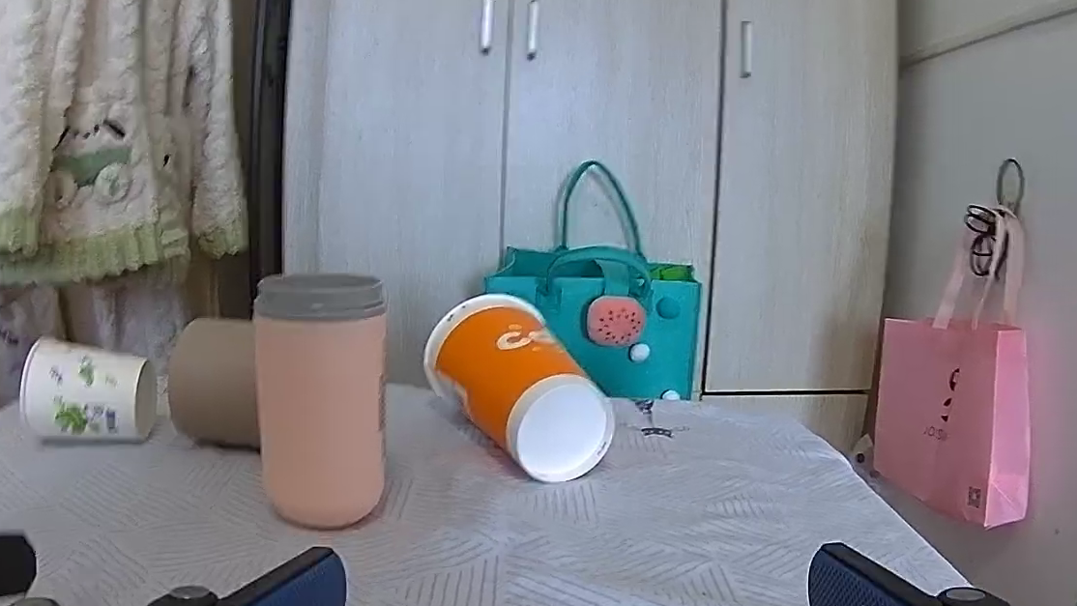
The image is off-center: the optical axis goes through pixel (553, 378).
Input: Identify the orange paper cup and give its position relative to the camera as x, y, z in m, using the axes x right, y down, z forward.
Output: -0.046, -0.020, 0.423
